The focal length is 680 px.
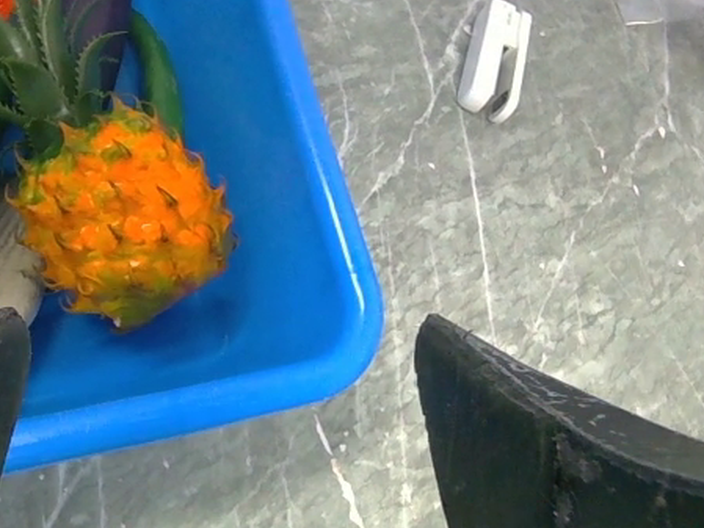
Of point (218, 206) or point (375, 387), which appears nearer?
point (218, 206)

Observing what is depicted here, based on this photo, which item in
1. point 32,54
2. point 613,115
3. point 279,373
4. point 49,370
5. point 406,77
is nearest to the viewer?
point 279,373

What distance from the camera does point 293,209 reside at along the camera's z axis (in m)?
0.330

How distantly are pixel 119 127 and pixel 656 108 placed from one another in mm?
500

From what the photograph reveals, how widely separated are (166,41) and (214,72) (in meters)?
0.071

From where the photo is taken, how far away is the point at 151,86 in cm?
40.1

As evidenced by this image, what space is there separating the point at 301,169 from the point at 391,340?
0.165 metres

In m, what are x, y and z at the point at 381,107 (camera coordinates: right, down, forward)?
(0.020, -0.116, 0.506)

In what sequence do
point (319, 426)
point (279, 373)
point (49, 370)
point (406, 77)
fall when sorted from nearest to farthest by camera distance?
point (279, 373) < point (49, 370) < point (319, 426) < point (406, 77)

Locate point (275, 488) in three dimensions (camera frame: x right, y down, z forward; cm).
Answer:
(-4.5, 12.7, 38.4)

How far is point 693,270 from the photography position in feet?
1.910

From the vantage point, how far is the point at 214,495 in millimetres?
368

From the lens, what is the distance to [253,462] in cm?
38.3

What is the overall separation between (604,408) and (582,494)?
0.86 inches

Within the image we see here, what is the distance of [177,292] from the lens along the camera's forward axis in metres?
0.316

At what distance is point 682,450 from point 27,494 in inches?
13.03

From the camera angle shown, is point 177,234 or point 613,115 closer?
point 177,234

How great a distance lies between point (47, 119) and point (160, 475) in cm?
19.7

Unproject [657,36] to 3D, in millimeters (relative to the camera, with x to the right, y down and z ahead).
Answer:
(280, -212, 670)

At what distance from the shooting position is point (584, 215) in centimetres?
55.4

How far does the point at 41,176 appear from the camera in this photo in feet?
0.976

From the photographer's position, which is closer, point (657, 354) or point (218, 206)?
point (218, 206)

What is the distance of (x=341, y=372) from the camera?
0.940 feet
